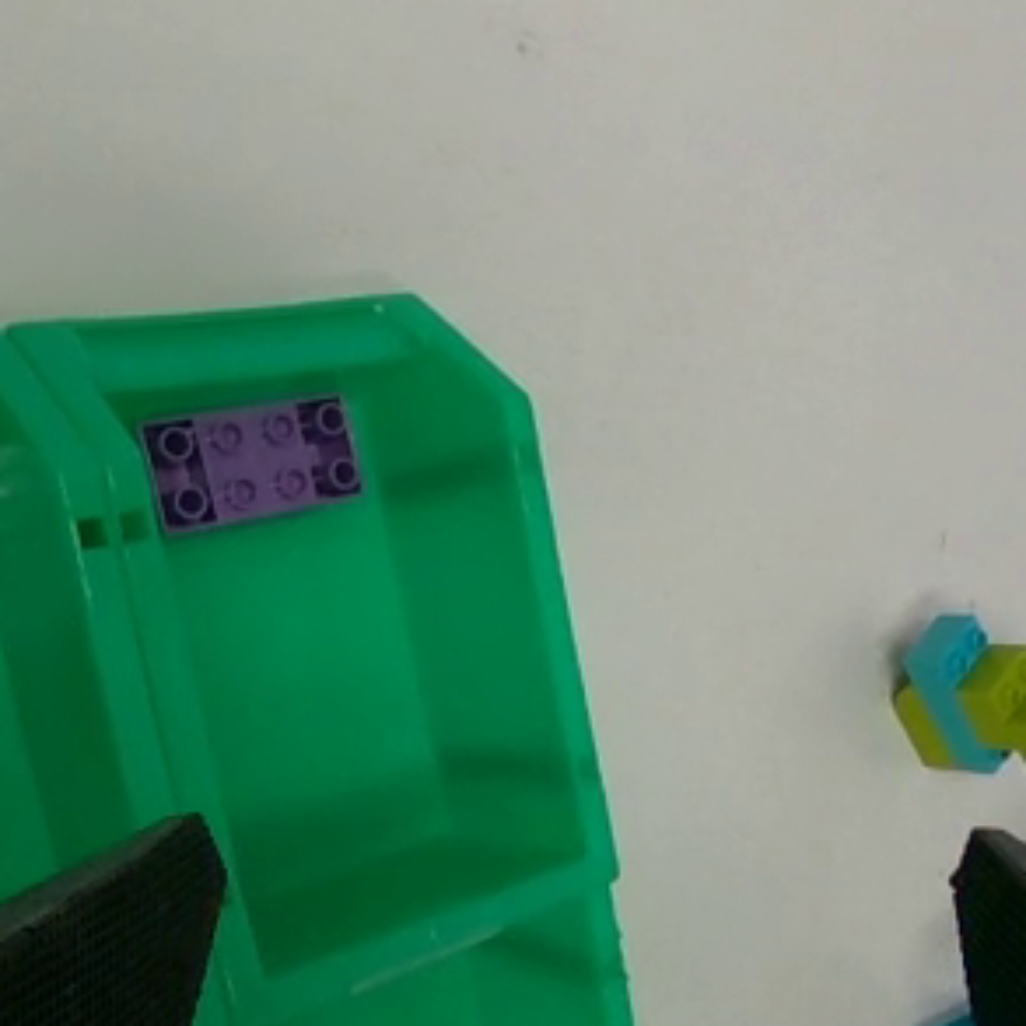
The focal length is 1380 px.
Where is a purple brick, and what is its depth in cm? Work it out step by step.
Location: (264, 460)
Edge pixels: (242, 408), (262, 515)
Size in the image = sqrt((262 - 242)^2 + (515 - 408)^2) = 109 px
Actual size: about 3.1 cm
Depth = focal length * actual size / size in the image = 1380 * 3.1 / 109 = 39.2 cm
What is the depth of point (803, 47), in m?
0.548
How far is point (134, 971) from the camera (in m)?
0.127
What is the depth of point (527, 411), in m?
0.382
